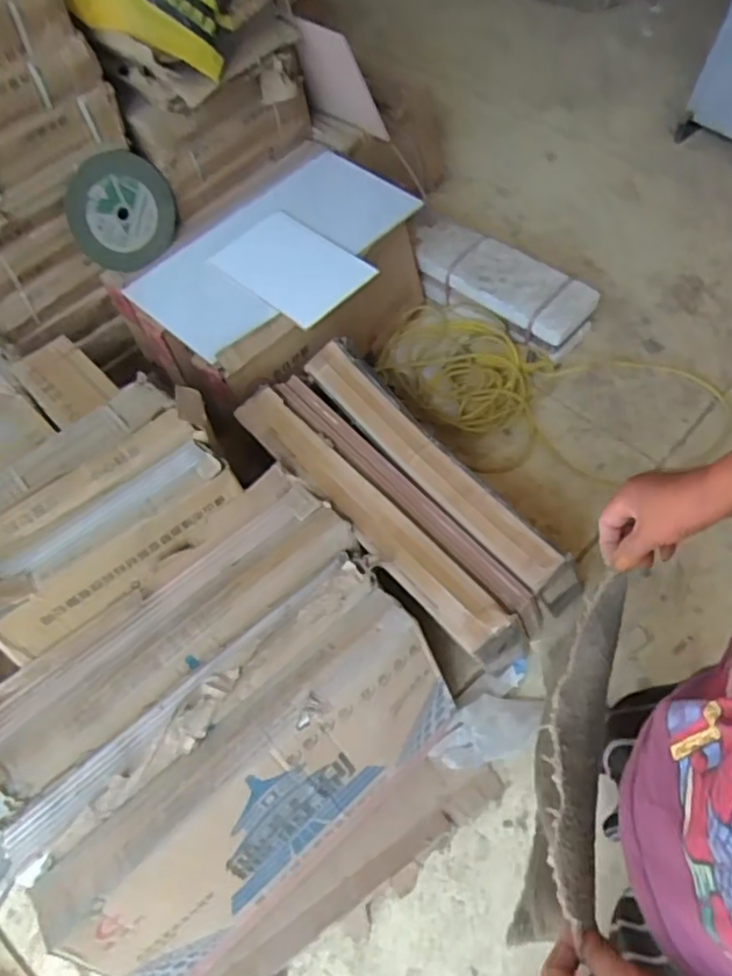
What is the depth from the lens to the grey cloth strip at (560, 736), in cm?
54.6
